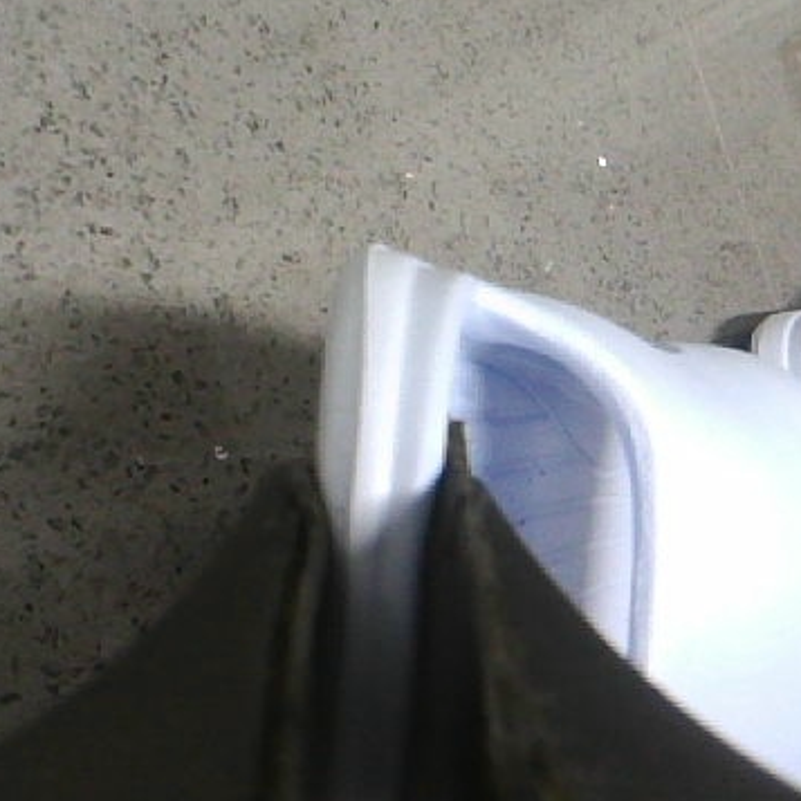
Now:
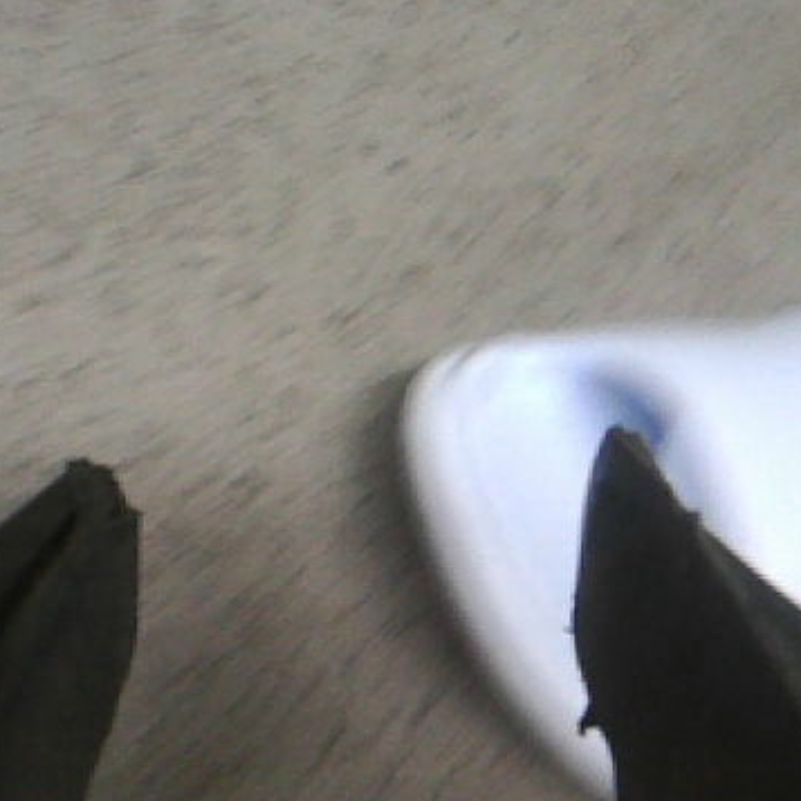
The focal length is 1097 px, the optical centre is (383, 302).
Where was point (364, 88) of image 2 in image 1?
[265, 55]
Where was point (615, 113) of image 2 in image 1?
[464, 107]
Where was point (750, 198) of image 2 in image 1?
[560, 200]
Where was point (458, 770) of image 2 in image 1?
hidden
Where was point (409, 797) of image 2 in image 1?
hidden
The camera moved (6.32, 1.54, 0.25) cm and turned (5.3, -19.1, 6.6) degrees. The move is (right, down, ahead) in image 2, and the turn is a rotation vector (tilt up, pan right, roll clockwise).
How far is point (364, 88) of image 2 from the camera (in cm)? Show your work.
Same point in image 1: (265, 55)
Lens distortion: small
With the camera's turn undone = (265, 55) rotated by (-5.3, 19.1, -6.6) degrees = (612, 151)
Parallax in x = 612 - 364 = 248 px
Pixels from centre = 612 - 383 = 229 px
Depth = (focal length * move right - pixels from centre * move ahead) / parallax = (1097 * 6.32 - 229 * 0.25) / 248 = (6933.04 - 57.25) / 248 = 6875.79 / 248 = 27.7 cm
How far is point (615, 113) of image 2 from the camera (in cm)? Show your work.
Same point in image 1: (464, 107)
Lens distortion: small
With the camera's turn undone = (464, 107) rotated by (-5.3, 19.1, -6.6) degrees = (832, 169)
Parallax in x = 832 - 615 = 217 px
Pixels from centre = 832 - 383 = 449 px
Depth = (focal length * move right - pixels from centre * move ahead) / parallax = (1097 * 6.32 - 449 * 0.25) / 217 = (6933.04 - 112.25) / 217 = 6820.79 / 217 = 31.4 cm
